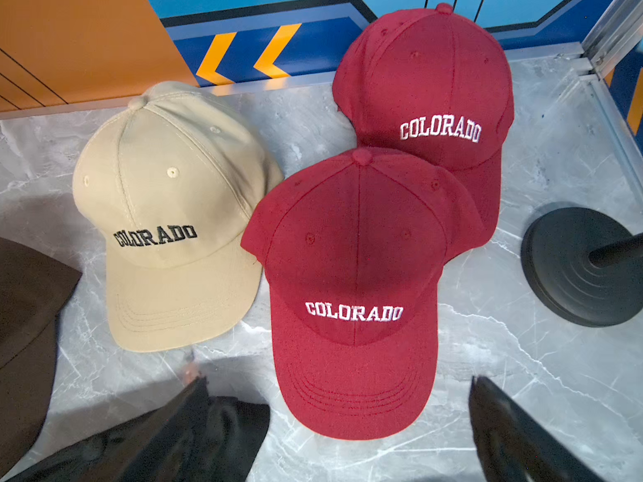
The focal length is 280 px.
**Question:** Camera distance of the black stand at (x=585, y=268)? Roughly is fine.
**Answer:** Close to 25 cm.

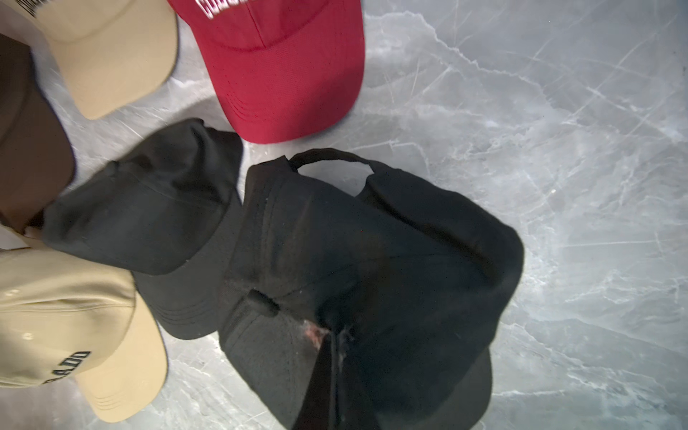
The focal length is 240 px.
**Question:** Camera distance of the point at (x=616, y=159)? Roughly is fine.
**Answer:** Close to 20 cm.

